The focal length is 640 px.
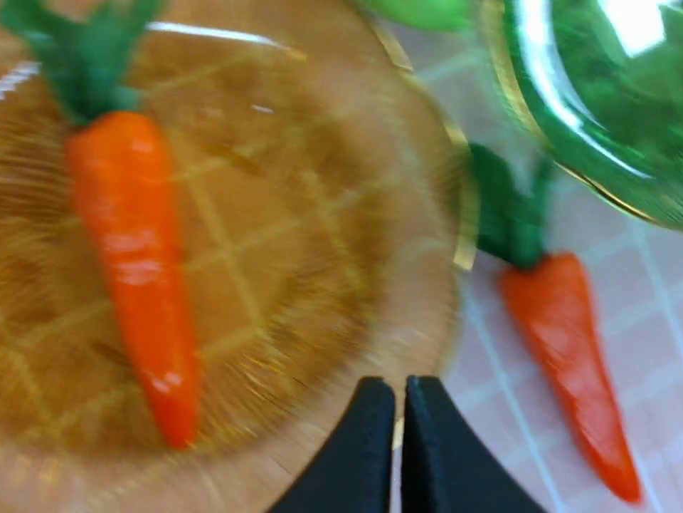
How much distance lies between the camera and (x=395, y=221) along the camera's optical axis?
0.29 m

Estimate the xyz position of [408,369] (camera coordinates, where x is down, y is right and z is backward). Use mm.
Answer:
(52, 31, -294)

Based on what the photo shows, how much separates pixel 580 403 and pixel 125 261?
8.10 inches

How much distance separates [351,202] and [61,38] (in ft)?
0.42

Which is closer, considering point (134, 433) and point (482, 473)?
point (482, 473)

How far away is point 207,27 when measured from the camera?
27.7 centimetres

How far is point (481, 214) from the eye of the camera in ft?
0.94

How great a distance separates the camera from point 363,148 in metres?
0.28

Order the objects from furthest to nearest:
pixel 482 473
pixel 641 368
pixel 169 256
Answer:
pixel 641 368
pixel 169 256
pixel 482 473

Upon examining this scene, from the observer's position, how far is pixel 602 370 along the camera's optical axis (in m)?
0.29

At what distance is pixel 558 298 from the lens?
0.28m

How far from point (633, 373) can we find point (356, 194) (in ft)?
0.55

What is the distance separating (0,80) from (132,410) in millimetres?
140

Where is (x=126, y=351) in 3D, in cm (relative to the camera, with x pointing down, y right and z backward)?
(3.9, -8.7, -26.9)

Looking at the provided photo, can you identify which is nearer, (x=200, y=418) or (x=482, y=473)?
(x=482, y=473)

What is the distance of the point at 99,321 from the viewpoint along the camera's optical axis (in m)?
0.27

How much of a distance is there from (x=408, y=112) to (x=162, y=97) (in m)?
0.10

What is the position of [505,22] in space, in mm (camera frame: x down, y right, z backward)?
(-101, 71, -276)

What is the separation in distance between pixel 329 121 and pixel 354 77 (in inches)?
0.93

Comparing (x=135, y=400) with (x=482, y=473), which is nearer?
(x=482, y=473)

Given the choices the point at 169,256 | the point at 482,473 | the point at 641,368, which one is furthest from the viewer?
the point at 641,368

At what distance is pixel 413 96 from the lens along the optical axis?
28.6 cm

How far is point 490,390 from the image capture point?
0.30 m
